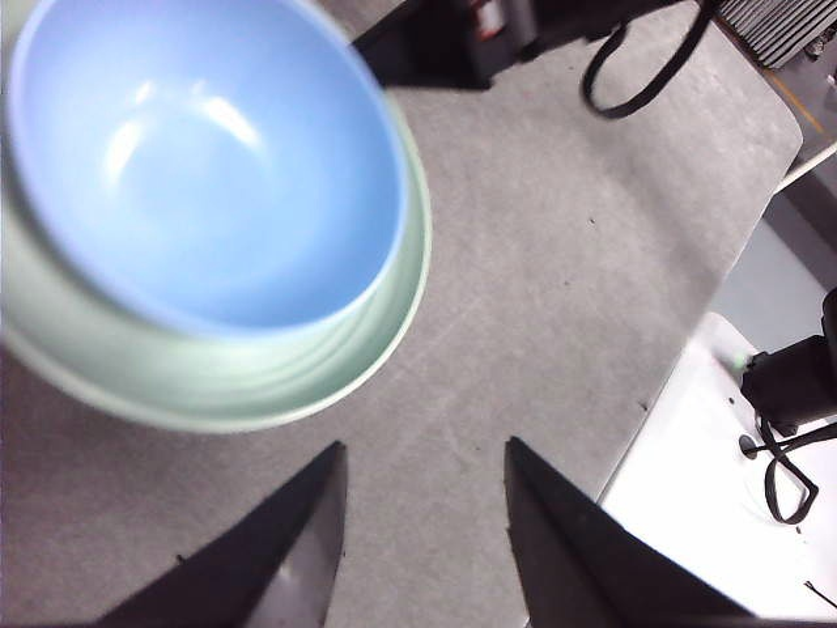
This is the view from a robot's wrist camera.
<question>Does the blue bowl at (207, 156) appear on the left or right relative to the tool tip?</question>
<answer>left</answer>
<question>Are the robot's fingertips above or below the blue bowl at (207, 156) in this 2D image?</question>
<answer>Below.</answer>
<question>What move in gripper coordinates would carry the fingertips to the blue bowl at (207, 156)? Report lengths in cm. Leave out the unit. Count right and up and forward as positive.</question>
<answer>(-9.6, 4.5, 16.0)</answer>
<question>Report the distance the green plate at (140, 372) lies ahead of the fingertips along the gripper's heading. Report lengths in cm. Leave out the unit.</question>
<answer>8.4</answer>
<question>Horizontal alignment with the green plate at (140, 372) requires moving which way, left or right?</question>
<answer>left</answer>
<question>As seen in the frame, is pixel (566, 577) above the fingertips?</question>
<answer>No.</answer>
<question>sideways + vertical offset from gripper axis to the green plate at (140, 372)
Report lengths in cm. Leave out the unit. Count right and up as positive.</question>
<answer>(-10.2, -2.1)</answer>
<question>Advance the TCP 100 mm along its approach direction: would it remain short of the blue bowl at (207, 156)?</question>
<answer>Yes.</answer>
